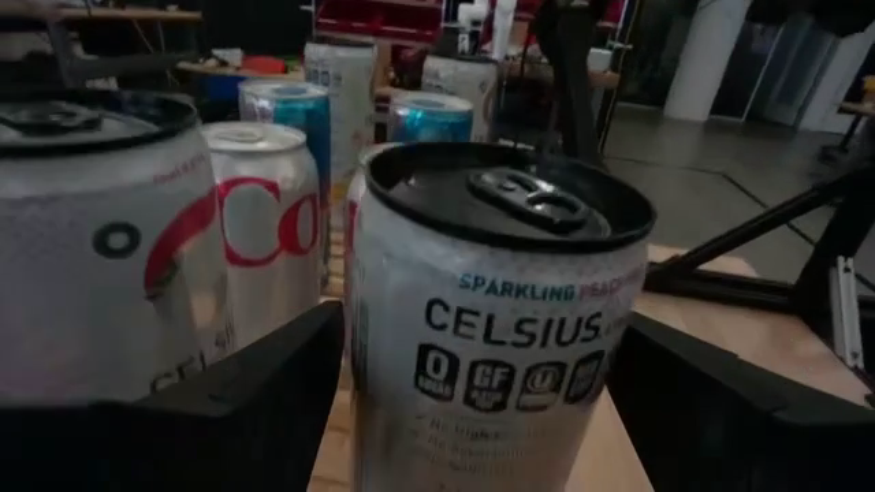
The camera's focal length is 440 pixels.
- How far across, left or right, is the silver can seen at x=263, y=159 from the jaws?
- The arm's lateral step to align the jaws with the silver can seen at x=263, y=159 is 0.085 m left.
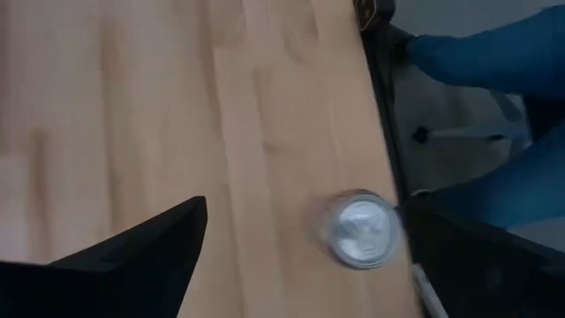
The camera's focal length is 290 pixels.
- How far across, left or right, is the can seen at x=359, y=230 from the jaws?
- The arm's lateral step to align the jaws with the can seen at x=359, y=230 is 0.049 m right.
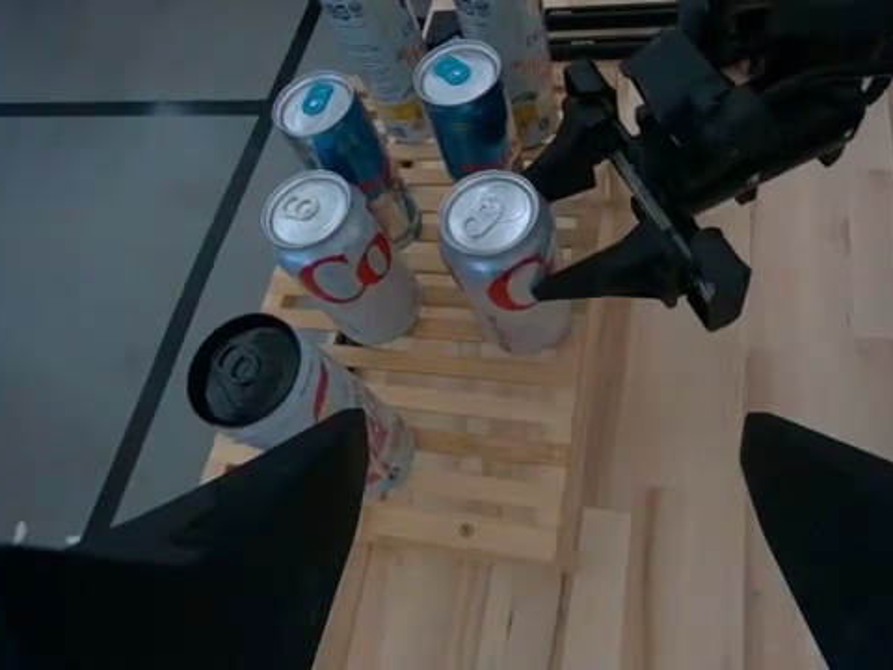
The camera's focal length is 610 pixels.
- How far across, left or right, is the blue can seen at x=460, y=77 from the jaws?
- The arm's lateral step to align the jaws with the blue can seen at x=460, y=77 is 0.043 m left.
